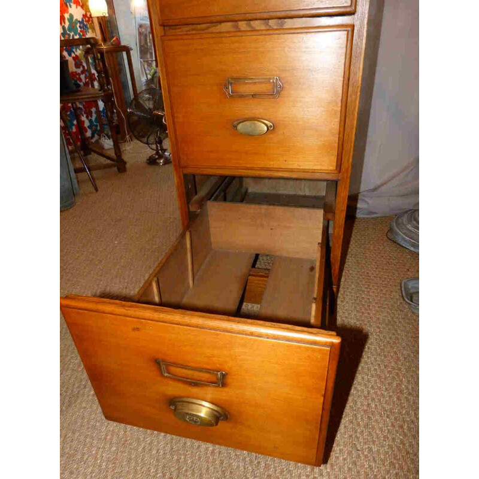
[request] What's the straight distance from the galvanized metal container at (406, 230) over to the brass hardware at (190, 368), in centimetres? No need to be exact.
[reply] 94 centimetres.
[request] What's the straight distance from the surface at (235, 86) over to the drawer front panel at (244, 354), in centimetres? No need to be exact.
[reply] 47 centimetres.
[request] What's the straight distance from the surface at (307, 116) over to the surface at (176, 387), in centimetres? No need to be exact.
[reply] 50 centimetres.
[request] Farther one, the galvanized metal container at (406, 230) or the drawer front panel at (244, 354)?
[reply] The galvanized metal container.
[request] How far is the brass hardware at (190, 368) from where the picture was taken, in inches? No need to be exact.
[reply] 28 inches.
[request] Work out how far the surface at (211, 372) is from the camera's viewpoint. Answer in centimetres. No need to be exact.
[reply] 71 centimetres.
